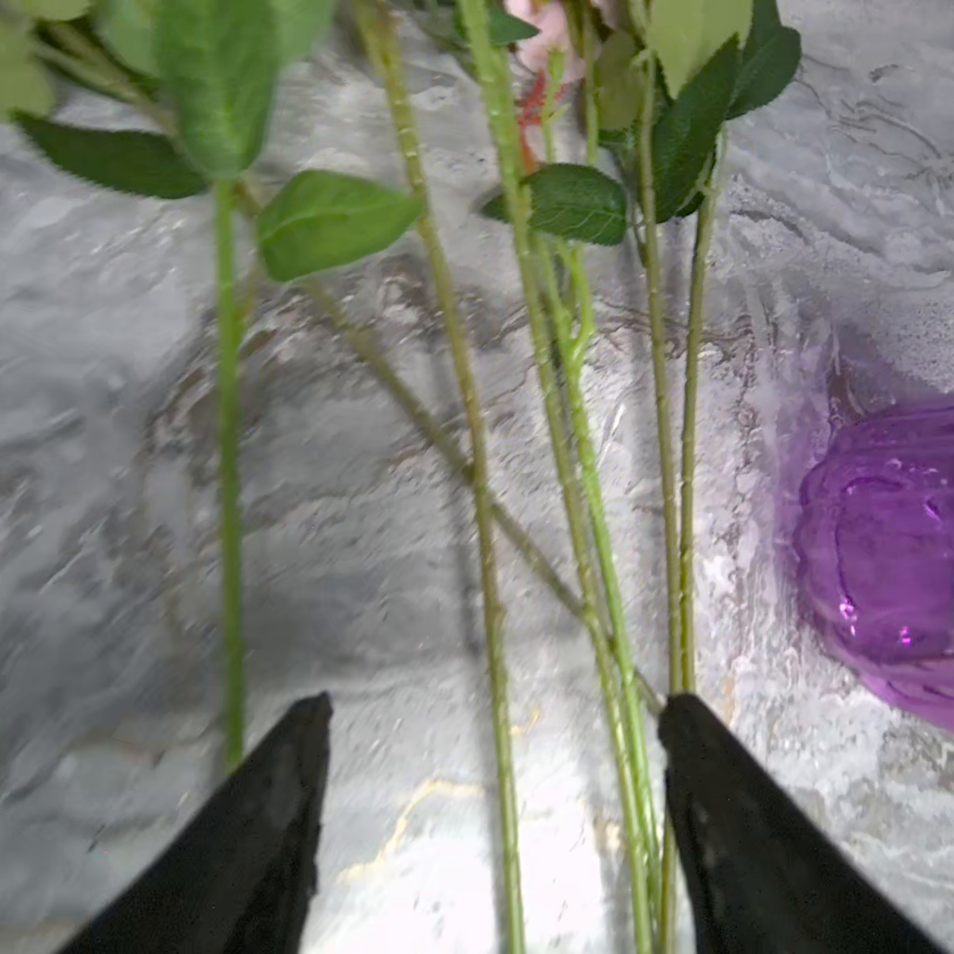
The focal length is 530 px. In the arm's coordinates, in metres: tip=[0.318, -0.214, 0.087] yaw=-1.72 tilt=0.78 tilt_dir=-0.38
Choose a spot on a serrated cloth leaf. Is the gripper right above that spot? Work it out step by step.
Serrated cloth leaf: at (332, 220)
Where the gripper would land: (445, 695)
Gap right in the image ≈ -0.039 m
Gap up in the image ≈ 0.117 m
Image right, in the arm's axes = (cos(yaw), sin(yaw)) = (cos(-1.72), sin(-1.72)) = (-0.149, -0.989)
Image up, in the arm's axes = (-sin(yaw), cos(yaw)) = (0.989, -0.149)
Move = gap right × image right + gap up × image up = -0.039 × (-0.149, -0.989) + 0.117 × (0.989, -0.149) = (0.122, 0.021) m
Goal = tip + move = (0.318, -0.214) + (0.122, 0.021) = (0.440, -0.193) m
Distance to move = √(0.122² + 0.021²) = 0.124 m
Lined up (within 0.02 m)? 0.124 ≥ 0.02, so no
